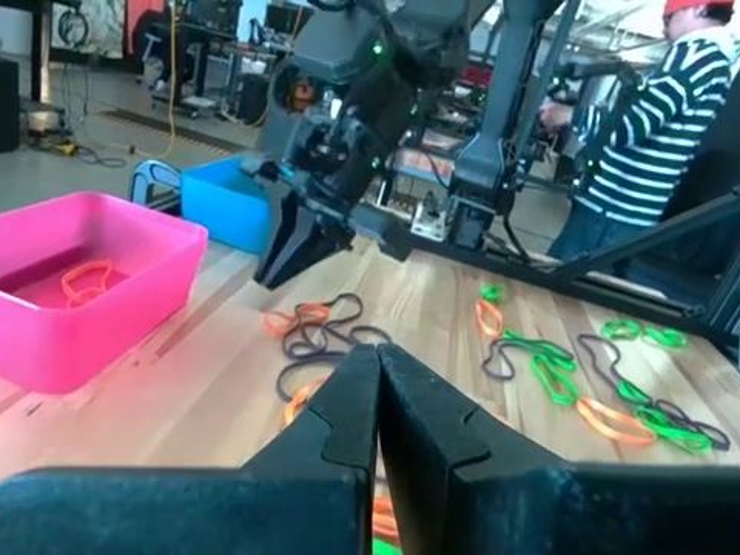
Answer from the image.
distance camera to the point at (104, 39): 406.5 cm
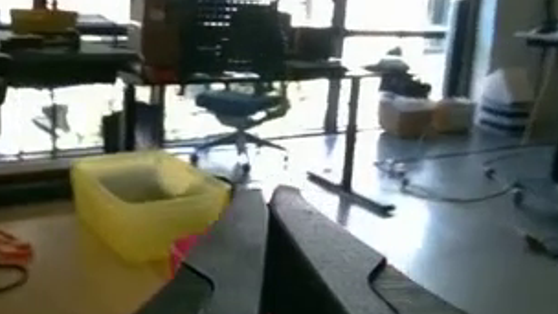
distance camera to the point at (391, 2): 468.4 cm
